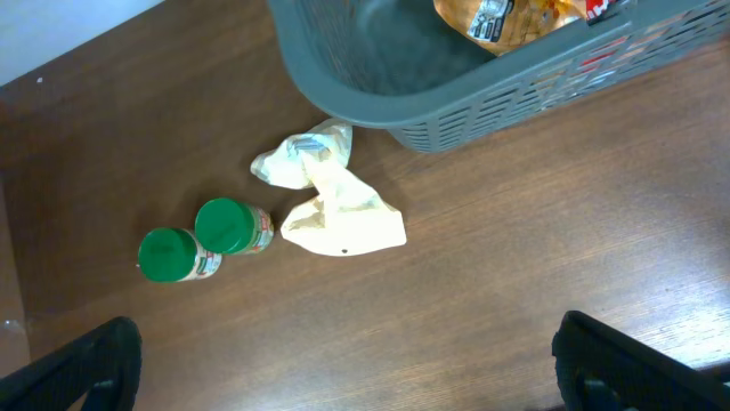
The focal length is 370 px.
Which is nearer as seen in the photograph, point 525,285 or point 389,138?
point 525,285

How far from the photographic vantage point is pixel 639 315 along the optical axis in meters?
0.41

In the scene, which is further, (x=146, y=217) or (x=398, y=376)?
(x=146, y=217)

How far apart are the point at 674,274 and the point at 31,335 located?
0.89 metres

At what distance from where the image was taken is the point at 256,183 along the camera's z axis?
20.66 inches

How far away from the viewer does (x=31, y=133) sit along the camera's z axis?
627 mm

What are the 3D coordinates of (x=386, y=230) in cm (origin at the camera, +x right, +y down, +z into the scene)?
(2.4, 2.9, 45.7)

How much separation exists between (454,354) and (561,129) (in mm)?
300

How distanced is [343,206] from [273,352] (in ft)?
0.73

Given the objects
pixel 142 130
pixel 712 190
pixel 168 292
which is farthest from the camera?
pixel 142 130

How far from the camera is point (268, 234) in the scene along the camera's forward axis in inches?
19.14

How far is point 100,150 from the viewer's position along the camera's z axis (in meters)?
0.59

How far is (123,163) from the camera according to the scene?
57.9cm

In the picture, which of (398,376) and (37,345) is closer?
(398,376)

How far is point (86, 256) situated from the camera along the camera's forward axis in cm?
57.2

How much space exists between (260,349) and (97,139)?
0.43 meters

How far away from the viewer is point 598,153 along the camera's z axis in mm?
435

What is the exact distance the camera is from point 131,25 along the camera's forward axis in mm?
610

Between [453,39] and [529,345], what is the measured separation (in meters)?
0.38

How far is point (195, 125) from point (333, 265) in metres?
0.30

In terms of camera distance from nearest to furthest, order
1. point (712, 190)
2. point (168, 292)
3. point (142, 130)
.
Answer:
point (712, 190) → point (168, 292) → point (142, 130)

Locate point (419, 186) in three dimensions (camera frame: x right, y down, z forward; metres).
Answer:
(0.067, -0.025, 0.475)

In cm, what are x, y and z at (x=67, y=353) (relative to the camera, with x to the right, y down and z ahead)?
(-5.8, 2.9, 7.1)
